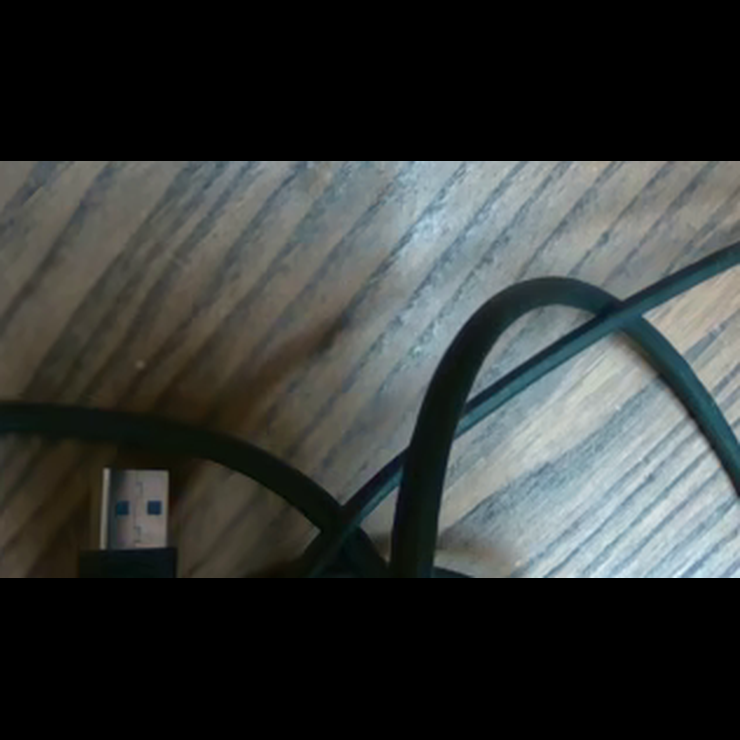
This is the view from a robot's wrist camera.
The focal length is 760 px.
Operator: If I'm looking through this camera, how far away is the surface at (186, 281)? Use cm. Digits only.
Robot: 12.9
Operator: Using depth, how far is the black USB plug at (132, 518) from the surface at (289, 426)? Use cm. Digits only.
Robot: 3.0
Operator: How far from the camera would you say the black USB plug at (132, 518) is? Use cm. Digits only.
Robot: 12.9
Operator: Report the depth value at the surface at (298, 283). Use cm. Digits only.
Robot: 13.0
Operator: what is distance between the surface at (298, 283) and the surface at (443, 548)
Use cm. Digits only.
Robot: 5.5
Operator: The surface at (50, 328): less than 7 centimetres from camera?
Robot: No
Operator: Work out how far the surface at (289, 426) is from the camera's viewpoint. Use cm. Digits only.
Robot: 13.4
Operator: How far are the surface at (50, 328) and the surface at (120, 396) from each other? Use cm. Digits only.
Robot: 1.6
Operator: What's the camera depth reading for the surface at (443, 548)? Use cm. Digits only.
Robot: 14.1
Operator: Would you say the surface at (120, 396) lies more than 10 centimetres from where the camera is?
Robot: Yes
